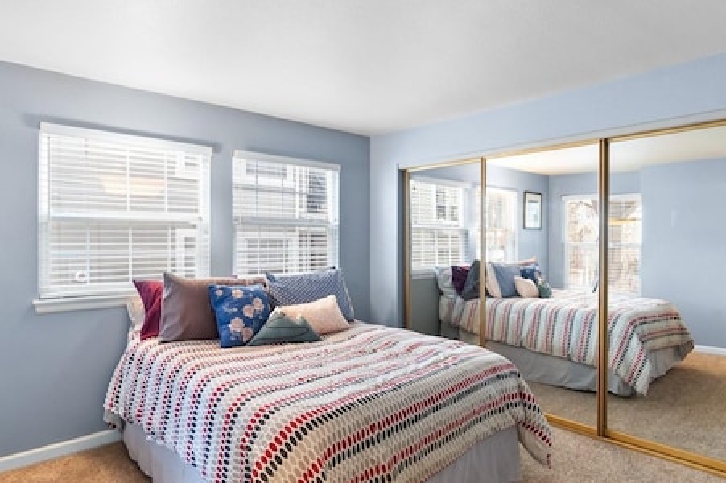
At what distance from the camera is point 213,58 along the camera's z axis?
269cm

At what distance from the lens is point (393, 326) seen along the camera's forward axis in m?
4.48

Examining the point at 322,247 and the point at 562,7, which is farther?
the point at 322,247

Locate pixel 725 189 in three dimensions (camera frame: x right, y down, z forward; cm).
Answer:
(211, -31, 271)

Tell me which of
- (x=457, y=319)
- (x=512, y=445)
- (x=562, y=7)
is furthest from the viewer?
(x=457, y=319)

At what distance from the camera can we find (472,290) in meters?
3.99

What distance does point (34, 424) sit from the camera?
284 cm

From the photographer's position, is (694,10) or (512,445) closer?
(694,10)

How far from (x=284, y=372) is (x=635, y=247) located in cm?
241

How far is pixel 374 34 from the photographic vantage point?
2362 mm

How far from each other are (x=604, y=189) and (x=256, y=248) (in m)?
2.67

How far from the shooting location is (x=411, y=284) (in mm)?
4482

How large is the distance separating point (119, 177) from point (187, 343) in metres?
1.28

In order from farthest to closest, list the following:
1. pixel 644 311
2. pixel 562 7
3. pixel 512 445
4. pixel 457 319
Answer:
pixel 457 319, pixel 644 311, pixel 512 445, pixel 562 7

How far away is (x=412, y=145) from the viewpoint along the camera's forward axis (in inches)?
171

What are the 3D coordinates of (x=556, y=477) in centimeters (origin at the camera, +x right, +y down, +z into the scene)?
(109, 133, 265)

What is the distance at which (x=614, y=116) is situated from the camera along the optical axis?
10.0ft

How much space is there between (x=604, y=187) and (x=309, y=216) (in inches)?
94.7

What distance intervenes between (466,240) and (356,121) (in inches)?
56.1

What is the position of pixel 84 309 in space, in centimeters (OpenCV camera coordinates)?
(-180, 44, 300)

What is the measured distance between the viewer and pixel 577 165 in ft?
10.9

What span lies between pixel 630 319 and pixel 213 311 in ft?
8.93

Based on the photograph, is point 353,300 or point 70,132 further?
point 353,300
